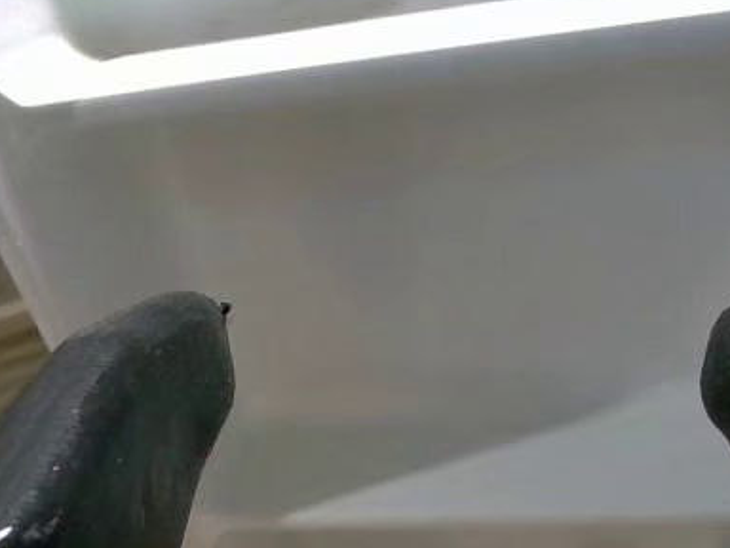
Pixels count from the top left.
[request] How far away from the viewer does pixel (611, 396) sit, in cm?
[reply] It's 37.9 cm away.
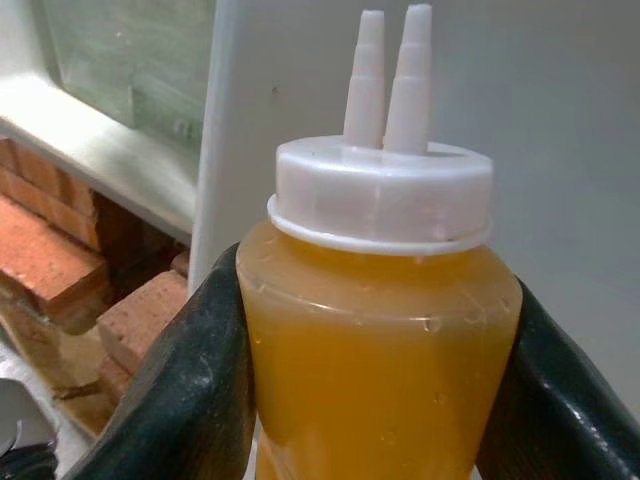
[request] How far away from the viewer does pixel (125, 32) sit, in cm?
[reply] It's 43.3 cm away.
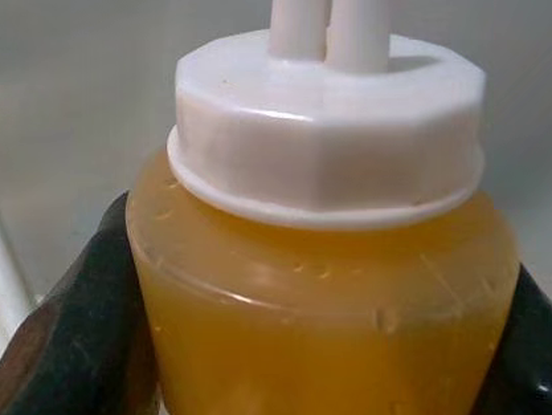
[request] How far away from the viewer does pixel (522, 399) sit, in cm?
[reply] It's 6.1 cm away.
